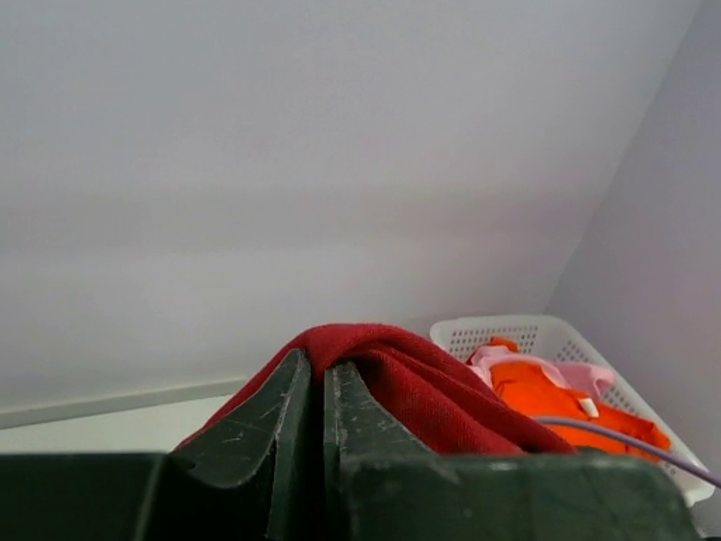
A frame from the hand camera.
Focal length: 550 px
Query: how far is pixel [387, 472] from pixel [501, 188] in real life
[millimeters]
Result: about 814 mm
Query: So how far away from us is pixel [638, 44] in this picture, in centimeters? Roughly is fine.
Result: about 76 cm
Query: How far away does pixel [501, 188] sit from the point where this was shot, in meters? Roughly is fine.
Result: about 0.81 m
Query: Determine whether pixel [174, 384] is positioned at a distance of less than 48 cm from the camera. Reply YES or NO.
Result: NO
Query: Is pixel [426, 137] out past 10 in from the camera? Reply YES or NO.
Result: YES
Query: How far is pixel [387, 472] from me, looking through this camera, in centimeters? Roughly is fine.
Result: about 3 cm
